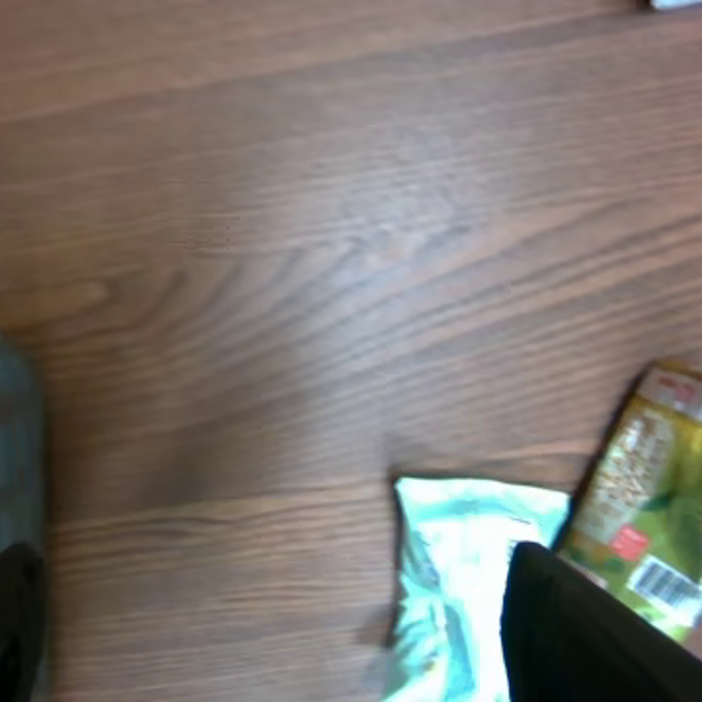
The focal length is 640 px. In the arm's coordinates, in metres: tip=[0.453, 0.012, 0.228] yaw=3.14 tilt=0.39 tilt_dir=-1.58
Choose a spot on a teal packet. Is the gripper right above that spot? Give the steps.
Teal packet: pixel (467, 517)
Going straight down, the gripper lands at: (262, 388)
Offset right in the picture ≈ 0.100 m
Offset up in the picture ≈ -0.060 m
Picture right, in the arm's axes = (cos(yaw), sin(yaw)) = (cos(3.14), sin(3.14)) = (-1.000, 0.002)
Picture up, in the arm's axes = (-sin(yaw), cos(yaw)) = (-0.002, -1.000)
Move = offset right × picture right + offset up × picture up = 0.100 × (-1.000, 0.002) + (-0.060) × (-0.002, -1.000) = (-0.100, 0.060) m
Goal = tip + move = (0.453, 0.012) + (-0.100, 0.060) = (0.353, 0.072) m
Length of the move = √((-0.100)² + 0.060²) = 0.117 m
Lined up (within 0.02 m)? 0.117 ≥ 0.02, so no
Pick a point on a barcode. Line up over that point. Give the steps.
Barcode: pixel (662, 585)
Going straight down, the gripper lands at: (262, 388)
Offset right in the picture ≈ 0.178 m
Offset up in the picture ≈ -0.080 m
Picture right, in the arm's axes = (cos(yaw), sin(yaw)) = (cos(3.14), sin(3.14)) = (-1.000, 0.002)
Picture up, in the arm's axes = (-sin(yaw), cos(yaw)) = (-0.002, -1.000)
Move = offset right × picture right + offset up × picture up = 0.178 × (-1.000, 0.002) + (-0.080) × (-0.002, -1.000) = (-0.178, 0.080) m
Goal = tip + move = (0.453, 0.012) + (-0.178, 0.080) = (0.275, 0.092) m
Length of the move = √((-0.178)² + 0.080²) = 0.195 m
Lined up before moving (within 0.02 m)? 0.195 ≥ 0.02, so no
